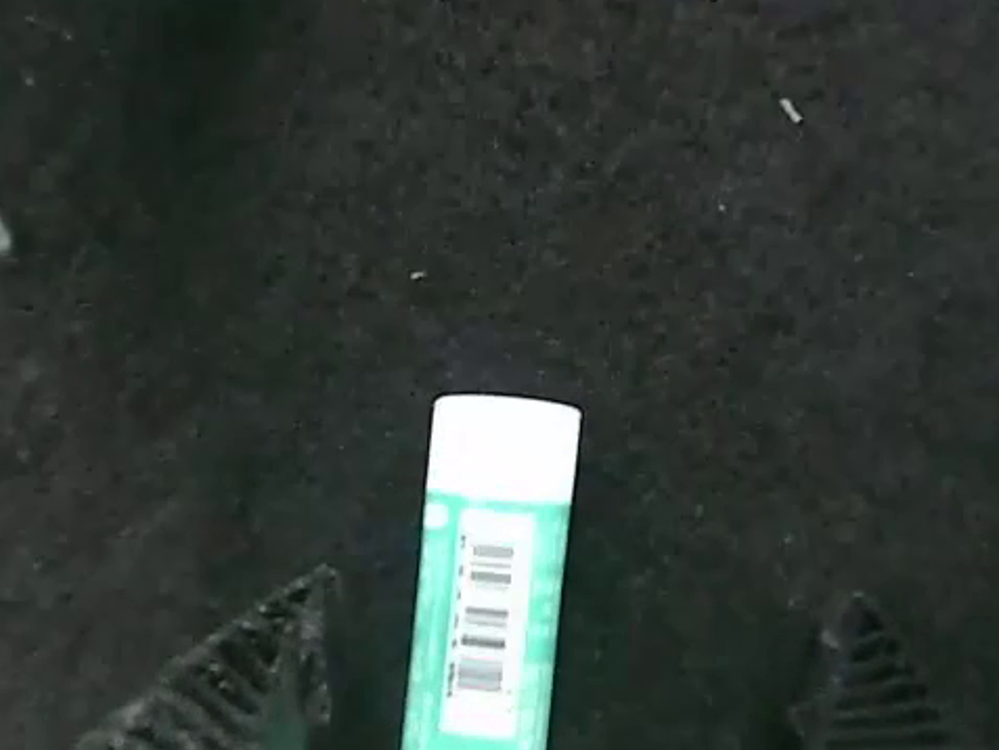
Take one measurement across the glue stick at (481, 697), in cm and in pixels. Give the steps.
Actual span ≈ 1.8 cm
Endpoints: (410, 690), (549, 704)
Span in pixels = √((549 - 410)² + (704 - 690)²) = 140 px
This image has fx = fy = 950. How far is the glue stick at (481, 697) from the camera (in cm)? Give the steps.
Depth = focal length · actual span / span in pixels = 950 · 1.8 / 140 = 12.2 cm
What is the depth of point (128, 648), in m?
0.15
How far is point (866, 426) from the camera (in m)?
0.14
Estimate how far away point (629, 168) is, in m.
0.14
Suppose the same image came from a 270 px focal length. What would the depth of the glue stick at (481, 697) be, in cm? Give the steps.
Depth = focal length · actual span / span in pixels = 270 · 1.8 / 140 = 3.5 cm
